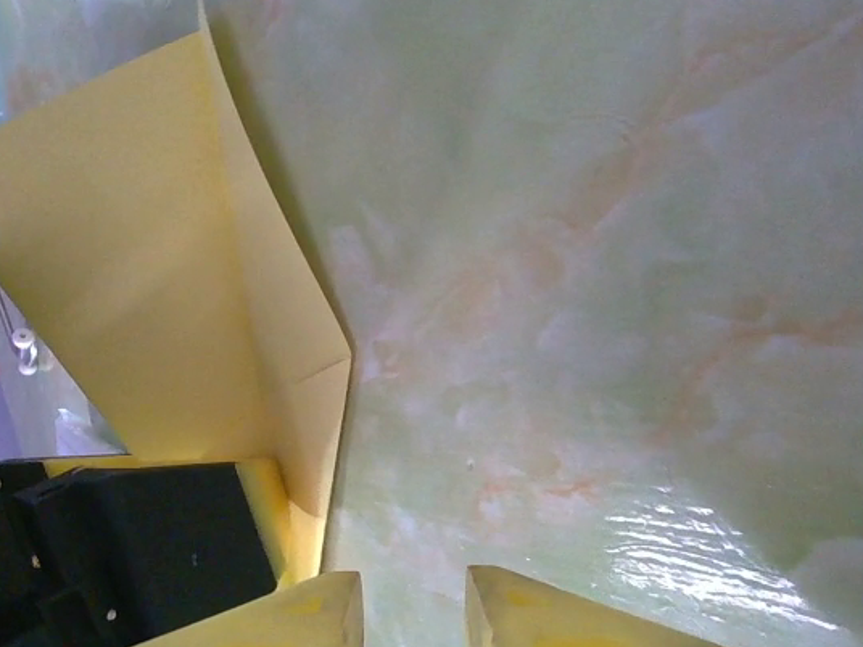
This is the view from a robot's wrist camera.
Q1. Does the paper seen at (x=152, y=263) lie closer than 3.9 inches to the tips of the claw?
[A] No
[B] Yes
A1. [A] No

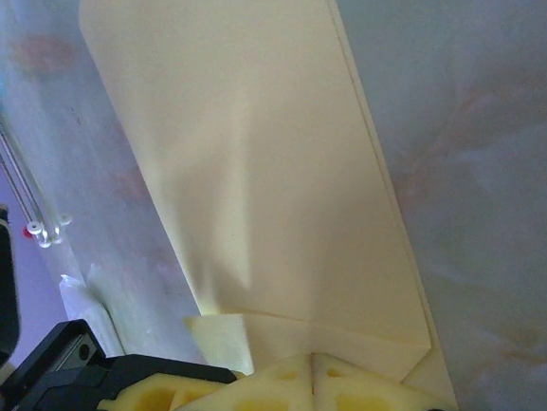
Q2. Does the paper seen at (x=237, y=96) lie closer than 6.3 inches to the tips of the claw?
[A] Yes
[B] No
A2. [A] Yes

